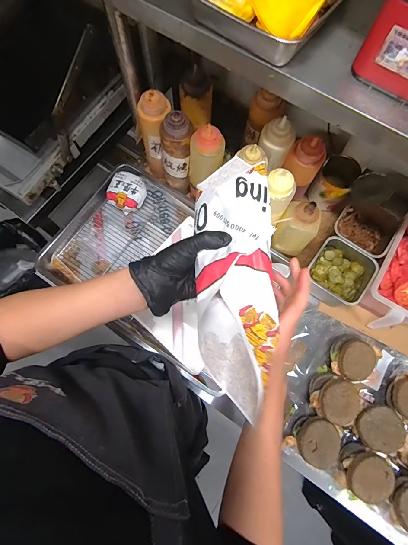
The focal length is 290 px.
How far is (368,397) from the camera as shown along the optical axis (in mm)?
721

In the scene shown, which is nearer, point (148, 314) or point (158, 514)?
point (158, 514)

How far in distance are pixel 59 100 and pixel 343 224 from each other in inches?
29.67

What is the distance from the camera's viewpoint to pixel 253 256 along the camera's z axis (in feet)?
1.06

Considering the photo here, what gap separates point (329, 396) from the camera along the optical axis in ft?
2.13

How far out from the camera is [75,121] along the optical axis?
75.1 centimetres

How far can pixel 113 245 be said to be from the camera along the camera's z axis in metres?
0.81

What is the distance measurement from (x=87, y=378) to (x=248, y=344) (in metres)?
0.23

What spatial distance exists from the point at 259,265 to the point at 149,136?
0.54 metres

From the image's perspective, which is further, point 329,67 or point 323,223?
point 323,223

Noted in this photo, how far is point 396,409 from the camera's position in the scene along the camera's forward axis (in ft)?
2.16

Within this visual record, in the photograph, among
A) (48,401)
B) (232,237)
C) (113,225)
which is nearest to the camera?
(48,401)

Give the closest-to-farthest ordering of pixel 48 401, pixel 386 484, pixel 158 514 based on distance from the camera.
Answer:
pixel 158 514 → pixel 48 401 → pixel 386 484

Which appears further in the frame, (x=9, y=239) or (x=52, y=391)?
(x=9, y=239)

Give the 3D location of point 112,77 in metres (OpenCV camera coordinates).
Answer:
(-0.245, -0.519, 0.784)

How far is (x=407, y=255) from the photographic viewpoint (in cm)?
69.7

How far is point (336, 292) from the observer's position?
719mm

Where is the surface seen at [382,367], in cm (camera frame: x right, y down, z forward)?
(44.8, 23.8, 73.9)

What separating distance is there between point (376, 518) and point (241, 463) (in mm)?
470

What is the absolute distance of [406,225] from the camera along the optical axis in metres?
0.70

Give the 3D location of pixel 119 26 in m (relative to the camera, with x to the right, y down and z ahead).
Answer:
(-0.153, -0.448, 0.535)

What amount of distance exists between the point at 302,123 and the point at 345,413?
76.3 centimetres

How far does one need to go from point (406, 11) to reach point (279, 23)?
0.16 m
